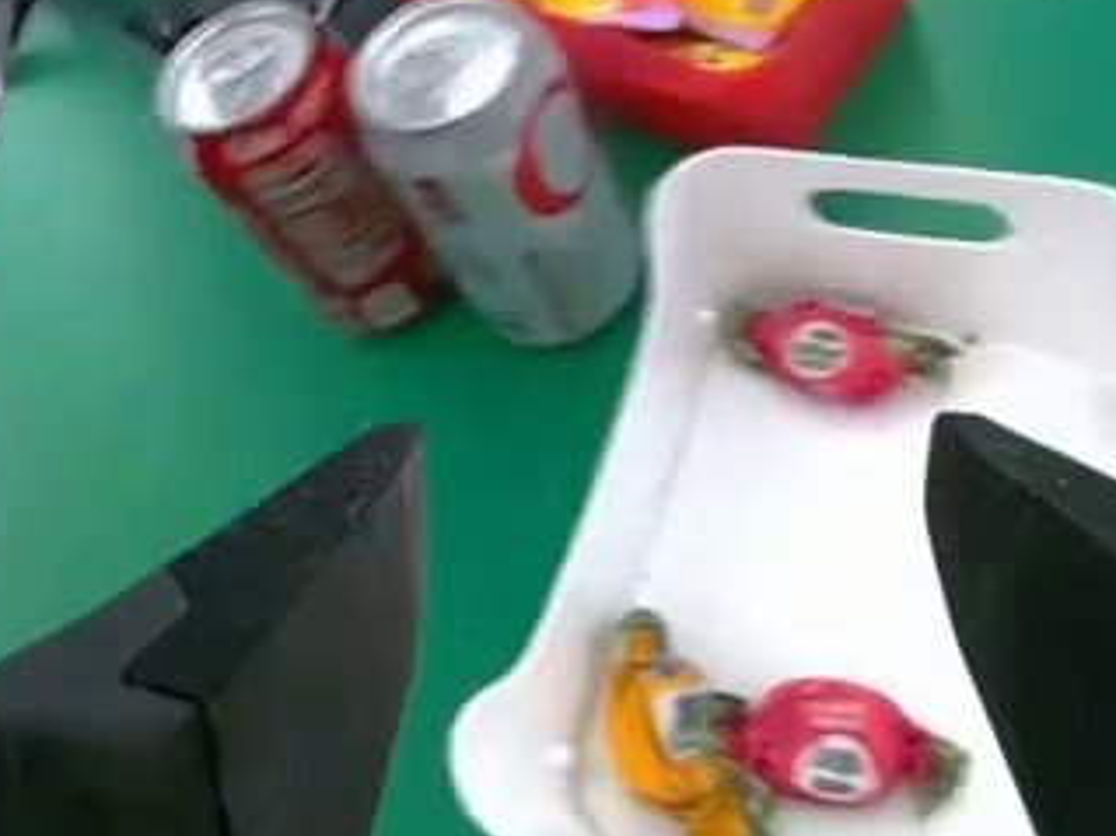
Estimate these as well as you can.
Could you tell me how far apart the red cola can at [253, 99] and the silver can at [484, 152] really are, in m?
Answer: About 0.08 m.
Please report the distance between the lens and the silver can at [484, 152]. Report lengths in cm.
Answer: About 32 cm.
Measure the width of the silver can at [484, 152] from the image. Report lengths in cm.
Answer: About 6 cm.
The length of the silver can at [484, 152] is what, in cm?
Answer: About 13 cm.
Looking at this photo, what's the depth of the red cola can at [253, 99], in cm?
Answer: About 34 cm.
